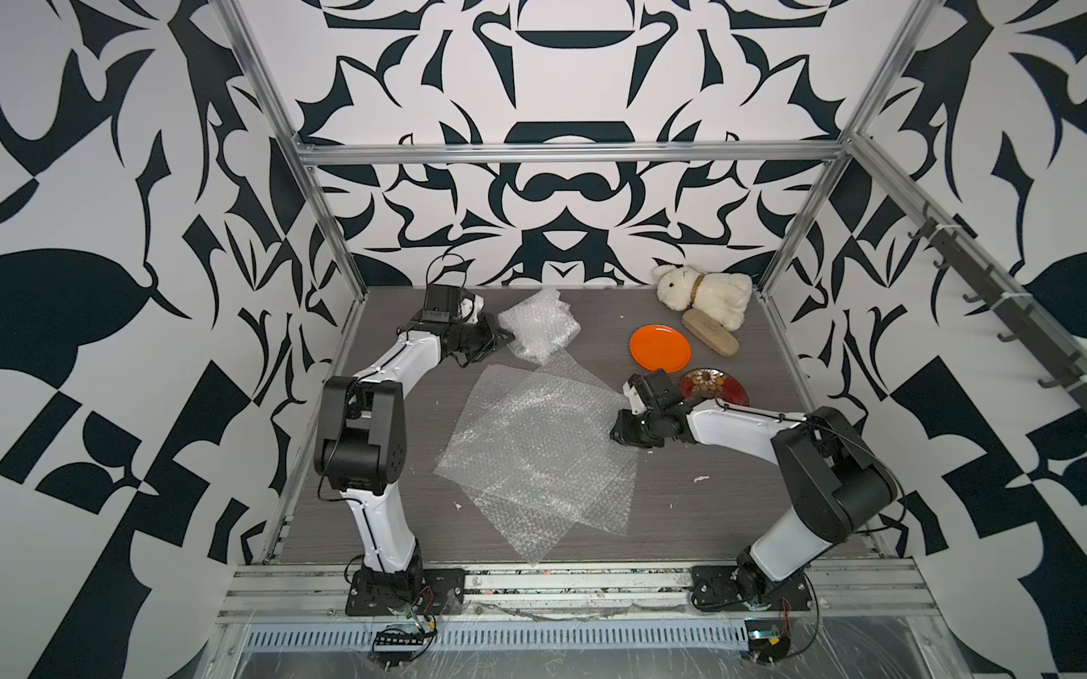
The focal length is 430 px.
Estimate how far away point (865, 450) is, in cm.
49.1
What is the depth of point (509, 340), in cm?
91.9
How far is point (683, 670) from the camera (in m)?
0.690
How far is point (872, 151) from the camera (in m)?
0.858
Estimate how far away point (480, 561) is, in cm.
79.3
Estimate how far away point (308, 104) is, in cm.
87.9
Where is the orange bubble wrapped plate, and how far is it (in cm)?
(660, 348), 108.8 cm
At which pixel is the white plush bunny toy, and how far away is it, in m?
(723, 297), 1.093 m
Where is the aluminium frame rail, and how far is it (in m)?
(649, 147), 0.963 m
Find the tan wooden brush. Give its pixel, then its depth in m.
(711, 333), 1.092 m
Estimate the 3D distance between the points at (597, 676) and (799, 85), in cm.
113.8
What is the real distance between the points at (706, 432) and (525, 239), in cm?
70.5
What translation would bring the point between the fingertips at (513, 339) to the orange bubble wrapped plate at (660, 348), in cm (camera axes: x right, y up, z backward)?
36.3, -2.7, -14.4
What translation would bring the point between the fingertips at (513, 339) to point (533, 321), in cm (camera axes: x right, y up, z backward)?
4.4, 3.8, 1.4
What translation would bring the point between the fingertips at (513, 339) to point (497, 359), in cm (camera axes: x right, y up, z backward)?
-3.1, -4.1, 3.9
